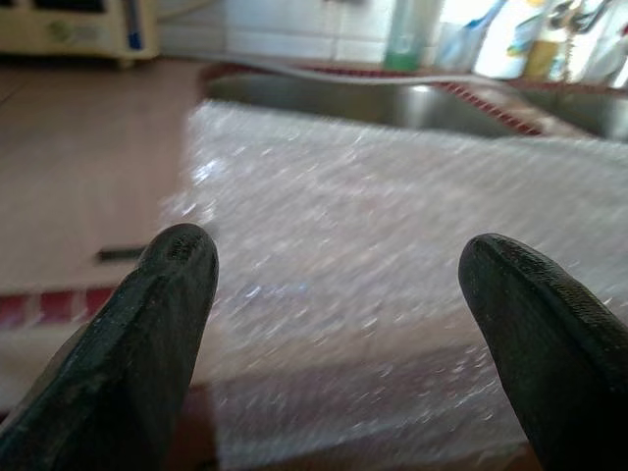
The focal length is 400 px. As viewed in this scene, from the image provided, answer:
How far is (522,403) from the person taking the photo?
0.076 metres

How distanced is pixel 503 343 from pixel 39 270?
233 mm

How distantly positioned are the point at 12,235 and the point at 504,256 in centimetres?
26.8

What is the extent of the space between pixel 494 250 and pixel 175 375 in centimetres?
7.3

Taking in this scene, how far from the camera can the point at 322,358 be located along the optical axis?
0.706 feet

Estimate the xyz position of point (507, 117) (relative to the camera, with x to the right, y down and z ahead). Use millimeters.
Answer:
(271, -170, 555)

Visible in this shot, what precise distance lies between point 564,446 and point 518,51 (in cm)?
80.1

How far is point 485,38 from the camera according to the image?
2.336ft

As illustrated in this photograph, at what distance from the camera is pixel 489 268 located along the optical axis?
91 mm

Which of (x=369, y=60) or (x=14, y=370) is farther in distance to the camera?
(x=369, y=60)

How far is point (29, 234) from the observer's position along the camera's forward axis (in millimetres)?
237

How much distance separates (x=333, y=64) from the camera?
68.2 cm

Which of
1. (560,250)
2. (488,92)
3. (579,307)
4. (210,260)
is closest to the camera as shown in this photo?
(579,307)

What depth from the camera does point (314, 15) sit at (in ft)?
2.175

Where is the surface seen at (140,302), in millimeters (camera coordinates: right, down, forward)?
(-30, 11, 66)

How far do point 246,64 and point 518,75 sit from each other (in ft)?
1.665

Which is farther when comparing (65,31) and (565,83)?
(565,83)

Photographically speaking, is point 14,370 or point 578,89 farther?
point 578,89

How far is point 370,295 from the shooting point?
203 mm

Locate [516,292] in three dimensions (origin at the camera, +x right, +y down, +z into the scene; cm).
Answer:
(4.0, 1.1, 7.9)

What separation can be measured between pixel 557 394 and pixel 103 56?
0.565 m

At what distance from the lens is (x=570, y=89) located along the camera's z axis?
2.525 feet

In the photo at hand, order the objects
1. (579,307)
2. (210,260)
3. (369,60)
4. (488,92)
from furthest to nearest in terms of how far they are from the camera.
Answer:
(369,60), (488,92), (210,260), (579,307)
